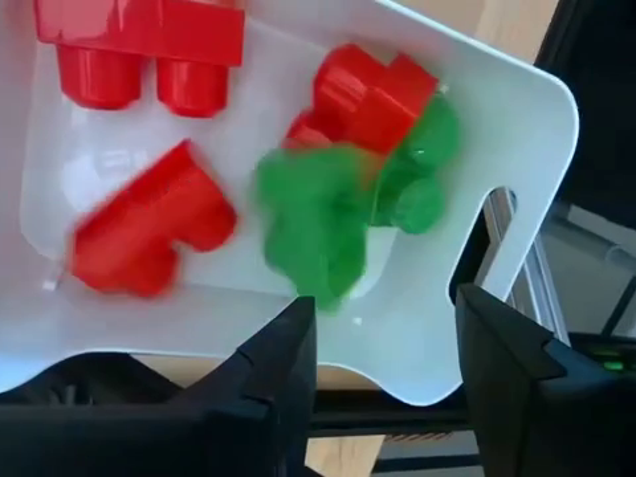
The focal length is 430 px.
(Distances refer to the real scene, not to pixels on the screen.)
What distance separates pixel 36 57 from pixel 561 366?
7.30 inches

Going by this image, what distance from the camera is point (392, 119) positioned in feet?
0.532

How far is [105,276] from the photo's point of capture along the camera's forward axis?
164mm

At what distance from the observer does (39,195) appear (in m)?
0.171

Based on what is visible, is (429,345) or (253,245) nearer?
(429,345)

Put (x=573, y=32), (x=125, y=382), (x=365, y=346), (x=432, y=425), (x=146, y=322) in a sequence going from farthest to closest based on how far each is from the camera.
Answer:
(x=432, y=425) > (x=573, y=32) > (x=365, y=346) > (x=146, y=322) > (x=125, y=382)

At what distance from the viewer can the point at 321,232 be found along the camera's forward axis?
17.1 cm

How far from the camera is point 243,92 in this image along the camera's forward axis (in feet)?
0.593

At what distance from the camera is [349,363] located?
185 mm

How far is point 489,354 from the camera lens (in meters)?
0.076

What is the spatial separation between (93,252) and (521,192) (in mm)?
159

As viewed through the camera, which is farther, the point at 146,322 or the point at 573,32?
the point at 573,32

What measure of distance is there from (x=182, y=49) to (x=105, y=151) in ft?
0.186

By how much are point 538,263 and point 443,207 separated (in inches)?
2.73

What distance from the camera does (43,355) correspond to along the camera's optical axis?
135 millimetres

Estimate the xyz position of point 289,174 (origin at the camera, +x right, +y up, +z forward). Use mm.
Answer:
(-11, 25, 166)

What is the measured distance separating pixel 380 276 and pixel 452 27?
12.7 cm

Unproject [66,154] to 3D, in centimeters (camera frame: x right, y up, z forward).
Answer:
(-9.9, 3.3, 16.9)

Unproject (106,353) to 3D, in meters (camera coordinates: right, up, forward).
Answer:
(-0.077, -0.042, 0.155)

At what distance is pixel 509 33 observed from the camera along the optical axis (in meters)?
0.211

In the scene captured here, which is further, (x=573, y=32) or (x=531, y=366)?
(x=573, y=32)

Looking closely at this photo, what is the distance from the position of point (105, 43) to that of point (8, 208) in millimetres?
73

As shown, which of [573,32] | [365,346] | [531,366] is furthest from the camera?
[573,32]
